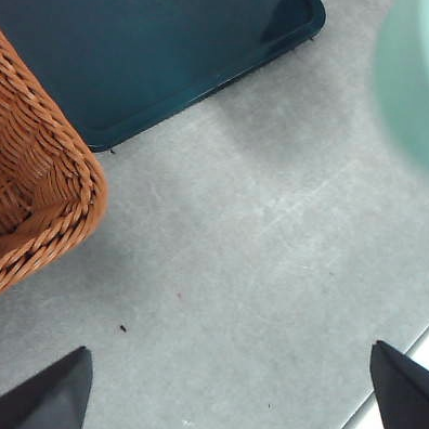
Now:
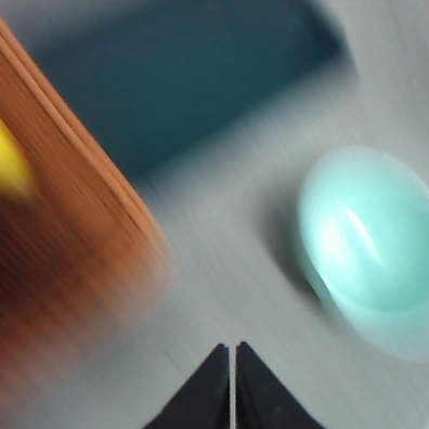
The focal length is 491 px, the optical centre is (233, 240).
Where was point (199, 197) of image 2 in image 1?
[150, 140]
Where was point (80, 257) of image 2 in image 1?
[12, 200]
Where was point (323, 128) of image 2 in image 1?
[286, 73]
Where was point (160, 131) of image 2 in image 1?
[107, 62]
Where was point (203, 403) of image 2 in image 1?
on the gripper
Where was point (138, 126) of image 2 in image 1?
[81, 54]
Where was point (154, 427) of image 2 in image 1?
on the gripper
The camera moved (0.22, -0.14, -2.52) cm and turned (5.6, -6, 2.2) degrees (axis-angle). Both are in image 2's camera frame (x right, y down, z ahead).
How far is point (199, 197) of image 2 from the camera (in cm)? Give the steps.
Match in image 1: (150, 140)
Lens distortion: small
With the camera's turn undone = (150, 140) rotated by (-5.6, 6, -2.2) degrees = (200, 192)
Parallax in y = 192 − 197 = -5 px, too small to triangulate
Depth ≈ 39.0 cm
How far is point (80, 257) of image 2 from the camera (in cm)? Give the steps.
Match in image 1: (12, 200)
Lens distortion: small
With the camera's turn undone = (12, 200) rotated by (-5.6, 6, -2.2) degrees = (71, 256)
Parallax in x = 71 − 80 = -9 px, too small to triangulate
Depth ≈ 33.9 cm
